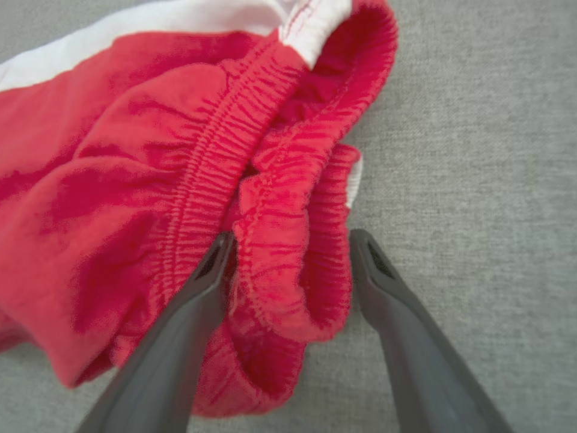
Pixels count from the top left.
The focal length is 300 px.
| the spot at pixel (459, 160) or the spot at pixel (152, 371) farther away | The spot at pixel (459, 160). |
| the spot at pixel (156, 211) observed depth | 10 cm. |
| depth of the spot at pixel (555, 410) | 8 cm. |
| the spot at pixel (545, 67) distance from lens | 10 cm. |
| the spot at pixel (503, 107) distance from lens | 10 cm. |
| the spot at pixel (390, 290) distance from viewpoint | 8 cm. |
